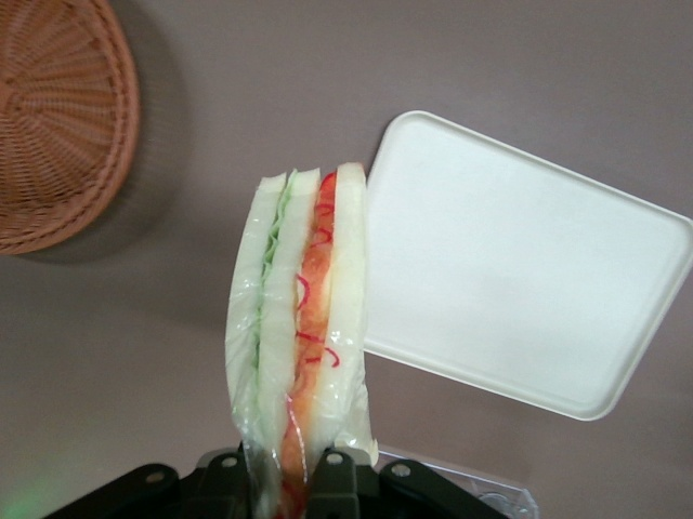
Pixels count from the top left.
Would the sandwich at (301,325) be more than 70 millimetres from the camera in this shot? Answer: yes
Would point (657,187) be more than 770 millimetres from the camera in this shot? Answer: no
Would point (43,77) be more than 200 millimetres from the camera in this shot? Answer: yes
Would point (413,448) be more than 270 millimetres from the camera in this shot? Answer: yes
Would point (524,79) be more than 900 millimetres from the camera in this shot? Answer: no
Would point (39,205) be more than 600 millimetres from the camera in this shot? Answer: no
